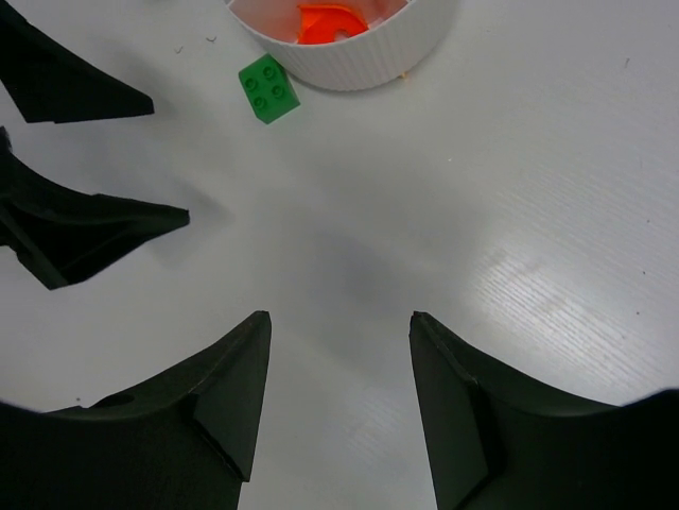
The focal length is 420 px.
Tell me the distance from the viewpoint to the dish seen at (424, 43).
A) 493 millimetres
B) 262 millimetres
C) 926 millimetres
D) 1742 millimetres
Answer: B
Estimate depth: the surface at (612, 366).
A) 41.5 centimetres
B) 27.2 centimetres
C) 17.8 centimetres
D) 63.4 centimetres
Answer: B
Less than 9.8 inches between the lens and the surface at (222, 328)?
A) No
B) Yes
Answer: A
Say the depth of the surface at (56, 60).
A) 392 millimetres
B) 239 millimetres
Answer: B
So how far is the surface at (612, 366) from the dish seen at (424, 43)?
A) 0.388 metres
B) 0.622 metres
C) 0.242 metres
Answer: C
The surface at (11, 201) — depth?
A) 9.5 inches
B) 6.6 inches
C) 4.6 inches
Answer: B
